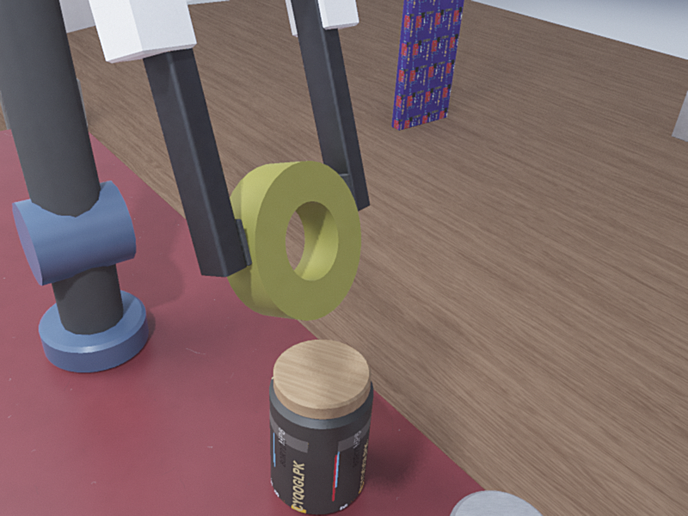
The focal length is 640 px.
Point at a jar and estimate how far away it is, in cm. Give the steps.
Pixel: (319, 425)
Edge pixels: (270, 426), (369, 426)
Size in pixels = 369 - 270 = 99 px
Actual size ≈ 7.8 cm
Distance = focal length · actual size / size in pixels = 640 · 7.8 / 99 = 50.4 cm
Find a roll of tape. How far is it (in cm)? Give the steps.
Pixel: (323, 240)
Edge pixels: (292, 318), (297, 161)
Size in pixels = √((297 - 292)² + (318 - 161)²) = 157 px
Actual size ≈ 6.1 cm
Distance = focal length · actual size / size in pixels = 640 · 6.1 / 157 = 24.9 cm
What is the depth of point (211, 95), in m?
3.181
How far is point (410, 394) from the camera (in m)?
1.549
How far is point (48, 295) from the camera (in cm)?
77.4
